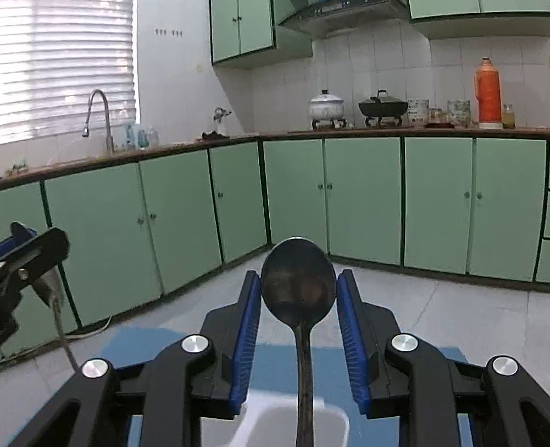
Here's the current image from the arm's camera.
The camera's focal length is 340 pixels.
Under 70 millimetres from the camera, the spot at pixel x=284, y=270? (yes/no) no
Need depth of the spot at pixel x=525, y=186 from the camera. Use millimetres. 1225 millimetres
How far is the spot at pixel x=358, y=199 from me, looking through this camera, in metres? 1.831 metres
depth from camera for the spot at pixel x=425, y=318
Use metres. 1.352 metres
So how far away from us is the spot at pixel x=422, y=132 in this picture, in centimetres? 148.7 centimetres
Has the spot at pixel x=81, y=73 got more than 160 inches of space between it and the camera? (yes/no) no
